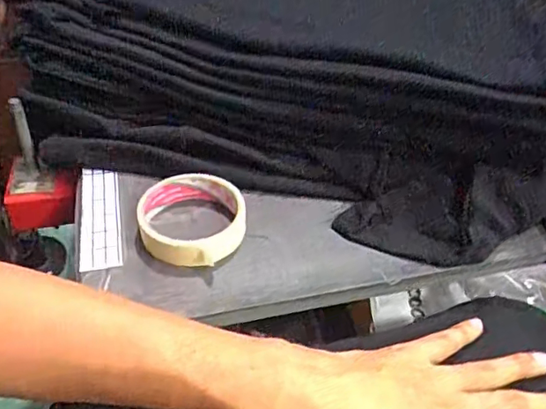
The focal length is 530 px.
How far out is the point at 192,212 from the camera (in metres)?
0.469

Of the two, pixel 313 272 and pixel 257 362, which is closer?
pixel 257 362

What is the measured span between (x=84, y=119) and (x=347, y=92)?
0.256 meters

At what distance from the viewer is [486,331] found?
0.371m

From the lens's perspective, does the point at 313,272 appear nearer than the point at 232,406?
No

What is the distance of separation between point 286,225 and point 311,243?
0.031m

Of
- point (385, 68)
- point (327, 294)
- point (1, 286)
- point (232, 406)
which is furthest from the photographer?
point (385, 68)

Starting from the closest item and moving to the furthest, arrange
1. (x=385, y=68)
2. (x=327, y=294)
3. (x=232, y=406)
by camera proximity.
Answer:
1. (x=232, y=406)
2. (x=327, y=294)
3. (x=385, y=68)

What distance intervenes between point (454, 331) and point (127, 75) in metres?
0.368

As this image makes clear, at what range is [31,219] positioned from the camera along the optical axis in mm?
534

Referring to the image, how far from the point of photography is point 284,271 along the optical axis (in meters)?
0.421

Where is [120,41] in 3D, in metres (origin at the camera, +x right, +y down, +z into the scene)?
(-0.143, -0.152, 0.498)

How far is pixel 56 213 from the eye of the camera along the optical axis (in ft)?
1.740

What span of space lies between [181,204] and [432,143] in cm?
22.3

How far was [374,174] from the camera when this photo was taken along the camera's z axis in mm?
478

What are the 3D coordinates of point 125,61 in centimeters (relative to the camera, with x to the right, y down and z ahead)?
(-13.9, -13.5, 50.2)

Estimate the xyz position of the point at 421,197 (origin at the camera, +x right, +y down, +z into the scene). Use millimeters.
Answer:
(129, -6, 462)

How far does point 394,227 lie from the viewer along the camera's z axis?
1.480ft

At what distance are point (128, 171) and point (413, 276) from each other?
0.281 metres

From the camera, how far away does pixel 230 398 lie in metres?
0.282

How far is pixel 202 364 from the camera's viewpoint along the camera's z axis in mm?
291

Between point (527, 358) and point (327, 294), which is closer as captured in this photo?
point (527, 358)

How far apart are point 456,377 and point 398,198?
0.592 feet
